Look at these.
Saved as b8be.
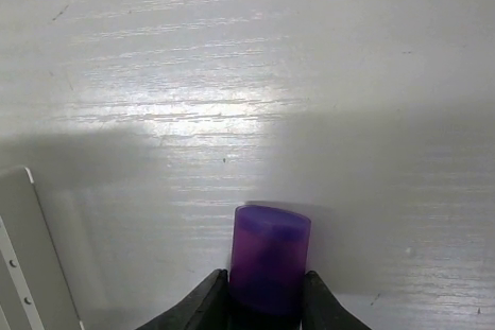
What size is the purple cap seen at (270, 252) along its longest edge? Approximately 3.5 centimeters.
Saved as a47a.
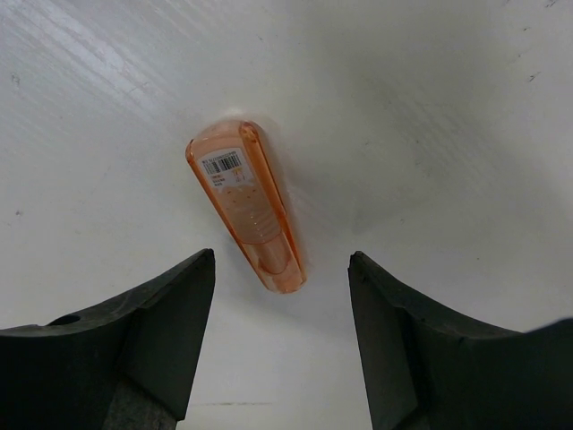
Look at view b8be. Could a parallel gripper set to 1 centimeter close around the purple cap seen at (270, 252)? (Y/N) N.
